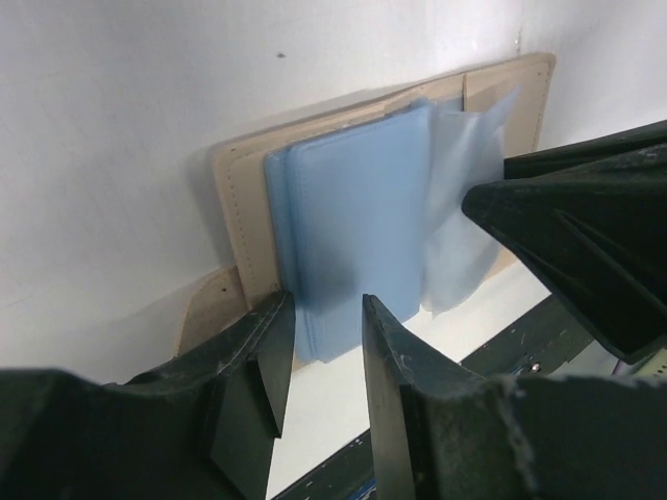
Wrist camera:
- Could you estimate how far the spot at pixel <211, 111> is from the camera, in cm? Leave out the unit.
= 11
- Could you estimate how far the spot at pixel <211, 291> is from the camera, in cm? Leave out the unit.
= 13
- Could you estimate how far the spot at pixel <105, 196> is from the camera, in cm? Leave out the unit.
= 10
